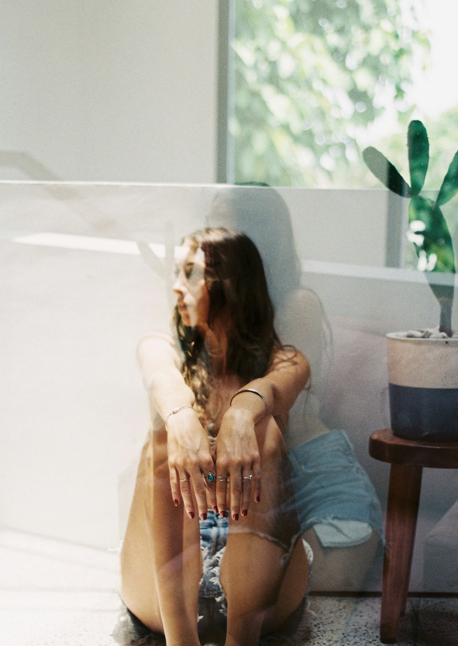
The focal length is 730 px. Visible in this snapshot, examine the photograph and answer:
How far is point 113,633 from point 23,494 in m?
0.31

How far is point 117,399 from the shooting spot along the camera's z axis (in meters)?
1.30

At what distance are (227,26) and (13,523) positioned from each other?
0.94 m

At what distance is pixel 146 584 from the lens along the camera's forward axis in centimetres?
133

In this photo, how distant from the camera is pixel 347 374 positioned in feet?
4.43

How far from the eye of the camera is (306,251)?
130cm

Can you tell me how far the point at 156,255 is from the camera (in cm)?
127

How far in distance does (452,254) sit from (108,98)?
678 millimetres

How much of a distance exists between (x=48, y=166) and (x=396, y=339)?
0.69 metres

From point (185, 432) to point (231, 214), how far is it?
385mm

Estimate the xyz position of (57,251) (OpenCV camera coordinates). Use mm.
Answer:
(-299, -124, 1280)

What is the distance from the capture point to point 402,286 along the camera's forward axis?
135cm

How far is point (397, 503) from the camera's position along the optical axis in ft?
4.59

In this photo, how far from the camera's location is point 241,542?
131 centimetres

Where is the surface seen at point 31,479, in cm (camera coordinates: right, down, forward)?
(-35, 28, 130)

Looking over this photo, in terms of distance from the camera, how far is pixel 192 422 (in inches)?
49.8

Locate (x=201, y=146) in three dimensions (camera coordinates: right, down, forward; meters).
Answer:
(-0.05, -0.30, 1.25)

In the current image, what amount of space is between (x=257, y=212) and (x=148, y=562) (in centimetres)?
66
